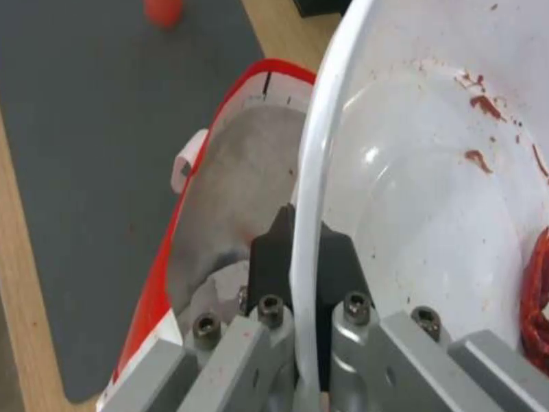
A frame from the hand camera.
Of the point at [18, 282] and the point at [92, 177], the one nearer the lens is the point at [18, 282].
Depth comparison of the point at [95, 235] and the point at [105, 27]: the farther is the point at [105, 27].
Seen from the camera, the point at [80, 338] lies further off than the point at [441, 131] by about 182 mm.
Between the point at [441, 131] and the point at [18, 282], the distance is 420 mm.
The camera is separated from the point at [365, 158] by 170 mm.
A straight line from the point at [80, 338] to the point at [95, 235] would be 91 mm long.
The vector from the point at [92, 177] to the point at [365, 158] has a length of 376 mm.
